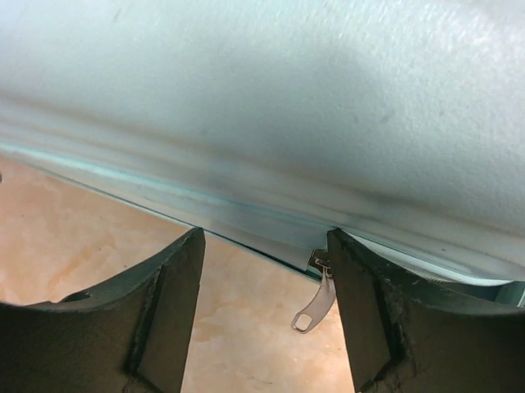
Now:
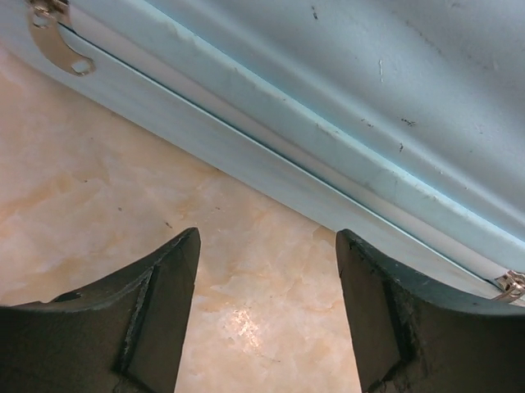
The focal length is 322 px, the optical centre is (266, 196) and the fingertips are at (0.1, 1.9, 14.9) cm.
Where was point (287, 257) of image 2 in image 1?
[266, 284]
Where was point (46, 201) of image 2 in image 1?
[77, 268]
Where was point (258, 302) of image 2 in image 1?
[244, 329]
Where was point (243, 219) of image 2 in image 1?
[220, 257]
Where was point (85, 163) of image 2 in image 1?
[98, 235]
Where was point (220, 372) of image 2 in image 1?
out of view
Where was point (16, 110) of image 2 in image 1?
[54, 209]
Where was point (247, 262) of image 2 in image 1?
[229, 294]
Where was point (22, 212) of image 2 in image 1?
[64, 279]
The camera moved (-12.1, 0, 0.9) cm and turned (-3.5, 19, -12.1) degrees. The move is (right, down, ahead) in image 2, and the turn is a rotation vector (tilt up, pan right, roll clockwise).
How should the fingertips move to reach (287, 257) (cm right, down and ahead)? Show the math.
Same point in image 1: (266, 284)
Lens distortion: small
With the camera's turn undone = (266, 284) rotated by (3.5, -19, 12.1) degrees = (139, 255)
Disparity in x = 139 − 287 = -148 px
Pixels from centre = 139 − 266 = -127 px
Depth = (focal length × move right − pixels from centre × move ahead) ÷ disparity = (322 × (-12.1) − (-127) × 0.9) ÷ (-148) = (-3896.2 − (-114.3)) ÷ (-148) = -3781.9 ÷ (-148) = 25.6 cm
Right of the camera = (x − centre x) × depth ÷ focal length = (287 − 266) × 25.6 ÷ 322 = 1.7 cm
Down from the camera = (y − centre y) × depth ÷ focal length = (257 − 196) × 25.6 ÷ 322 = 4.8 cm
From the fingertips = (right, down, depth) − fingertips = (1.7, 4.8, 25.6) − (0.1, 1.9, 14.9) = (1.6, 2.9, 10.7) cm
Between the fingers? no
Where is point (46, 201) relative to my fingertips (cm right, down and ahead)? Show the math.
Same point in image 1: (77, 268)
Lens distortion: small
With the camera's turn undone = (77, 268) rotated by (3.5, -19, 12.1) degrees = (-120, 200)
Disparity in x = -120 − 46 = -166 px
Pixels from centre = -120 − 266 = -386 px
Depth = (focal length × move right − pixels from centre × move ahead) ÷ disparity = (322 × (-12.1) − (-386) × 0.9) ÷ (-166) = (-3896.2 − (-347.4)) ÷ (-166) = -3548.8 ÷ (-166) = 21.4 cm
Right of the camera ≈ -14.9 cm
Down from the camera ≈ 0.3 cm
From the fingertips = (right, down, depth) − fingertips = (-14.9, 0.3, 21.4) − (0.1, 1.9, 14.9) = (-15.0, -1.6, 6.5) cm
Between the fingers? no
